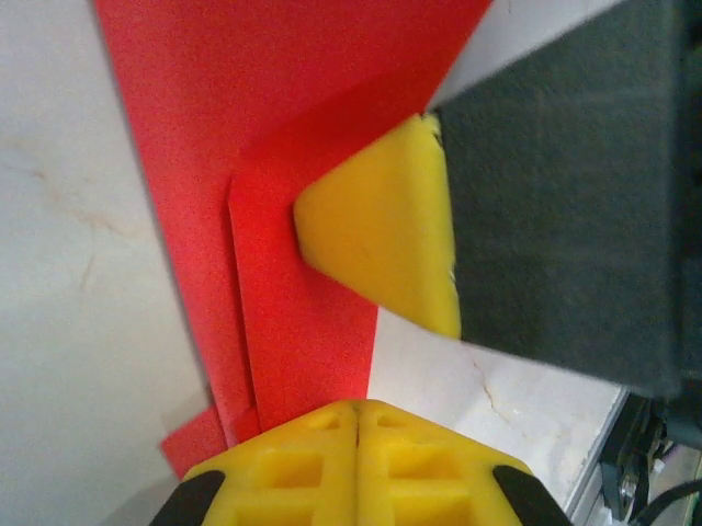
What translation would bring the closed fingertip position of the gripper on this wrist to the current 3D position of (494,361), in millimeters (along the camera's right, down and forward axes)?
(51, 2, 66)

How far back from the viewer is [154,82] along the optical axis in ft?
0.23

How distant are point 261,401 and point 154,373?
23mm

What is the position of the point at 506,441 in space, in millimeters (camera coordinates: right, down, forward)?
(63, 73, 176)

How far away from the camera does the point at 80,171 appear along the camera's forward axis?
65 millimetres

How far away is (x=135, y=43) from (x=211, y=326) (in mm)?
49

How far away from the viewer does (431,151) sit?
0.202 feet

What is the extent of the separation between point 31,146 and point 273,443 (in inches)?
2.29

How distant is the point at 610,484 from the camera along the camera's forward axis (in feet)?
0.93

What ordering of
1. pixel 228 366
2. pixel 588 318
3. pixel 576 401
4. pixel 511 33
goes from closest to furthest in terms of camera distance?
pixel 588 318 < pixel 228 366 < pixel 511 33 < pixel 576 401

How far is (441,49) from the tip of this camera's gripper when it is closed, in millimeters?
99

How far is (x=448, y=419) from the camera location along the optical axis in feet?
0.47

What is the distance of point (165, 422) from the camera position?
78mm

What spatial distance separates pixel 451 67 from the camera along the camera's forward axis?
12.2 cm

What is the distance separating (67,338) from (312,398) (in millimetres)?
52

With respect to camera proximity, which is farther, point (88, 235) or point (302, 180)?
point (302, 180)

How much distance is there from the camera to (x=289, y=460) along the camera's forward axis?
72mm

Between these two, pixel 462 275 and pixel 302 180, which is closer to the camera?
pixel 462 275

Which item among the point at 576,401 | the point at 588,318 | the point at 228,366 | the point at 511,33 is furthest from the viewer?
the point at 576,401

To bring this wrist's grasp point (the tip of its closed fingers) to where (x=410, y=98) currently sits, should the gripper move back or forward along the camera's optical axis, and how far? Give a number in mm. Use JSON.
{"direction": "forward", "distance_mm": 18}

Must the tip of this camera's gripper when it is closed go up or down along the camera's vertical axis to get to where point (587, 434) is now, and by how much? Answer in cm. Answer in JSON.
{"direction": "down", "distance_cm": 6.5}

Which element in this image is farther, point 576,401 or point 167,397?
point 576,401

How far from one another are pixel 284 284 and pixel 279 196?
0.02 meters

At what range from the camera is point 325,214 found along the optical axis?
8.1 centimetres

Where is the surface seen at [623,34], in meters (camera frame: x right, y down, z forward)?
(0.034, -0.028, 0.053)

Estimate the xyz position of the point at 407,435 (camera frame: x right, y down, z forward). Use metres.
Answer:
(0.010, 0.030, 0.074)

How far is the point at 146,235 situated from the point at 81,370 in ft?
0.08
